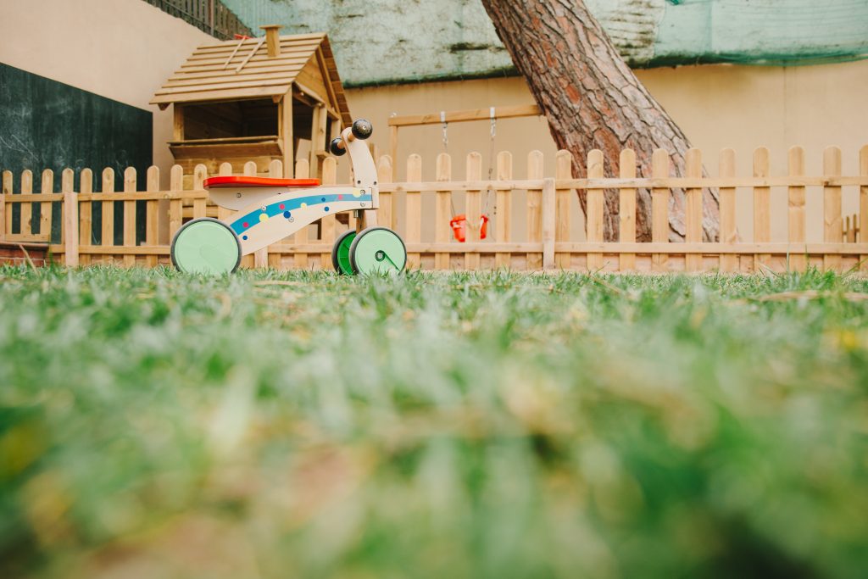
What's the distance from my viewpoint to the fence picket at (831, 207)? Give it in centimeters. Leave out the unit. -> 414.8
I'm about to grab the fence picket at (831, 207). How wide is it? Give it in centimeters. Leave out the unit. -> 9.3
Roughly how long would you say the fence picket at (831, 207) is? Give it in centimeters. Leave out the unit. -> 65.6
